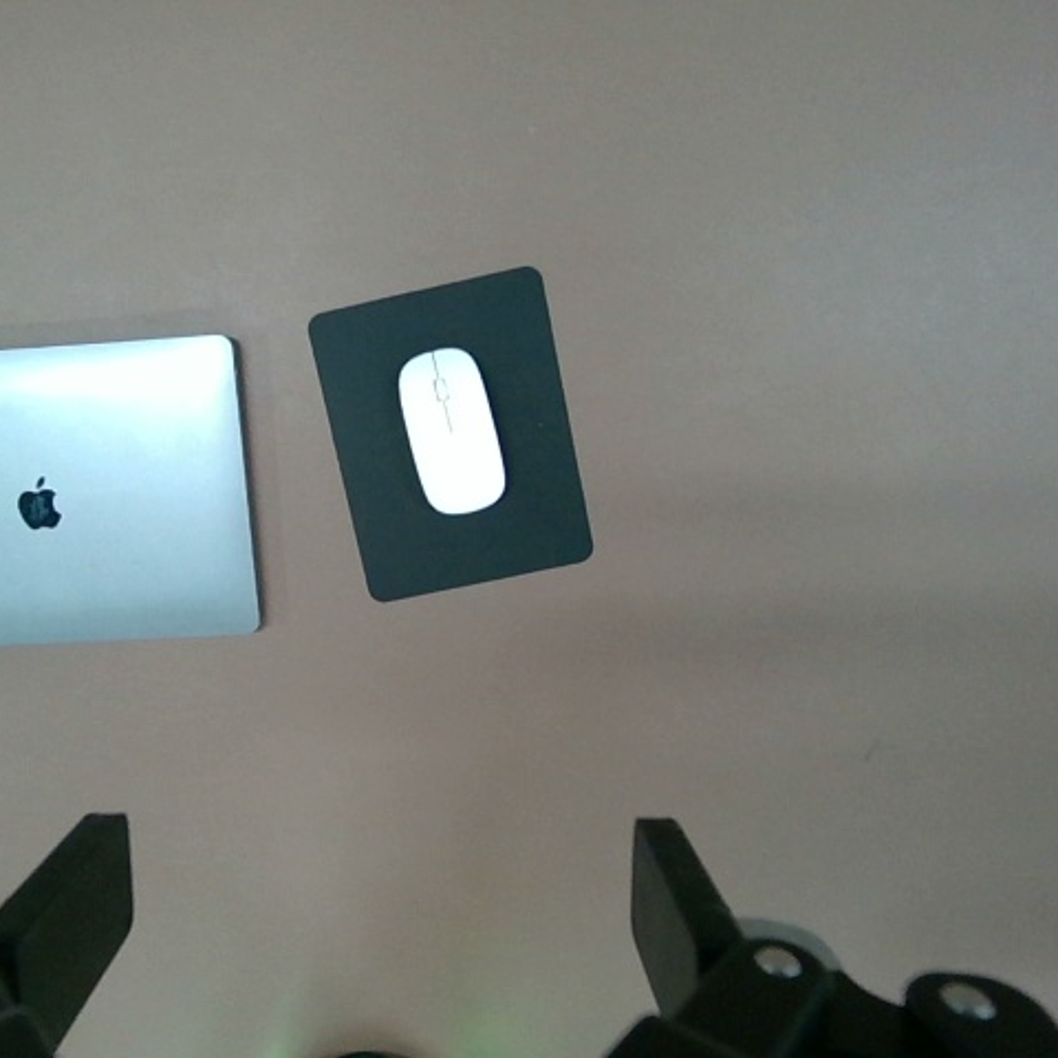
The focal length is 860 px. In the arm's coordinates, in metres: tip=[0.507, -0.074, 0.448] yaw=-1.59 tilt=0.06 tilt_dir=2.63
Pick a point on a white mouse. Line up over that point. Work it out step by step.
White mouse: pixel (444, 402)
Spot straight below the gripper: (437, 538)
Error right in the picture ≈ 0.006 m
Error up in the picture ≈ 0.095 m
Picture right, in the arm's axes = (cos(yaw), sin(yaw)) = (cos(-1.59), sin(-1.59)) = (-0.019, -1.000)
Picture up, in the arm's axes = (-sin(yaw), cos(yaw)) = (1.000, -0.019)
Move = error right × picture right + error up × picture up = 0.006 × (-0.019, -1.000) + 0.095 × (1.000, -0.019) = (0.095, -0.008) m
Target = tip + move = (0.507, -0.074) + (0.095, -0.008) = (0.602, -0.082) m
Distance to move = √(0.095² + (-0.008)²) = 0.095 m
Lined up already (within 0.02 m)? 0.095 ≥ 0.02, so no
